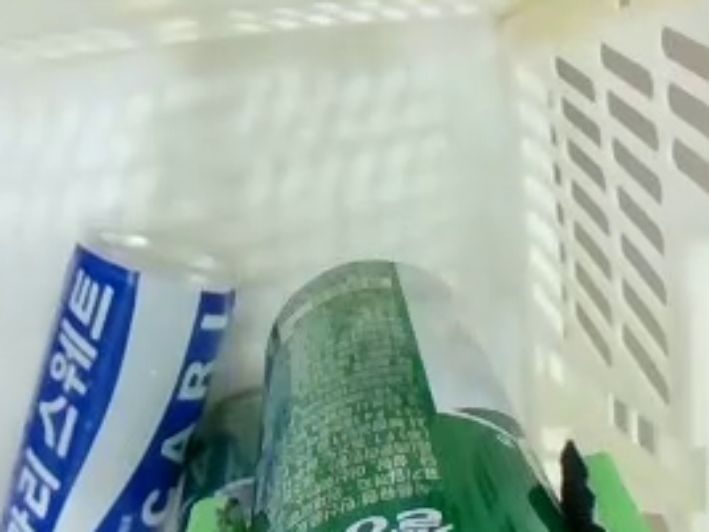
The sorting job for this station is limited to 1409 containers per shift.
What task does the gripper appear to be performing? The gripper appears to be grasping a green drink container inside a white basket.
Which of point (263, 3) and point (435, 456) is at the greater distance from the camera? point (263, 3)
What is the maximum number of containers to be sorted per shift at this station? 1409 containers
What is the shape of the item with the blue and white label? Cylindrical
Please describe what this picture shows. The picture shows a blue and white can and green drink containers with Korean lettering inside a white plastic basket with slotted openings, with green gripper tips at the lower edge.
